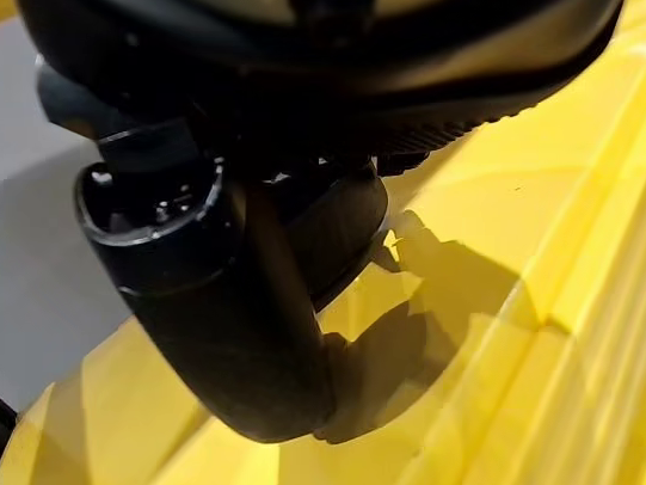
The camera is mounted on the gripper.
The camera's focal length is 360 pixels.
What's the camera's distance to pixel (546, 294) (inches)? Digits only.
5
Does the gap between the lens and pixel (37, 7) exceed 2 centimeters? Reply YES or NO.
YES
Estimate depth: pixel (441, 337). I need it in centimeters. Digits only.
11
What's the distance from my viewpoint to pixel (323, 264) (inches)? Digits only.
4
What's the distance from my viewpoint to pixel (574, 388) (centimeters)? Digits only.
10
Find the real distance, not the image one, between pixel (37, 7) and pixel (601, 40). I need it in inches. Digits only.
3
